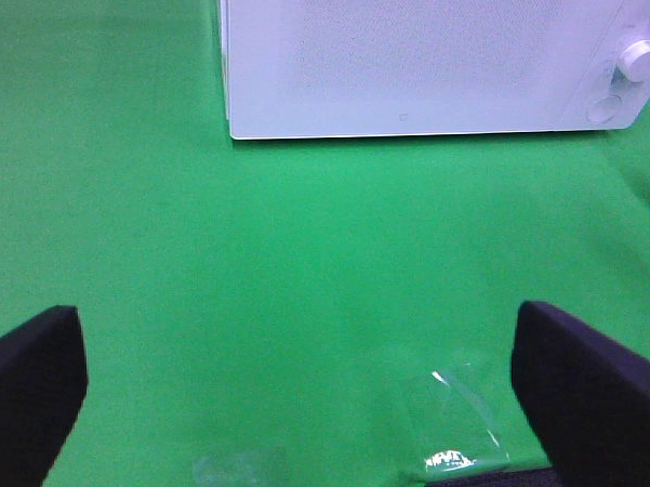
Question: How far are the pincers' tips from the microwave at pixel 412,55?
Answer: 413 mm

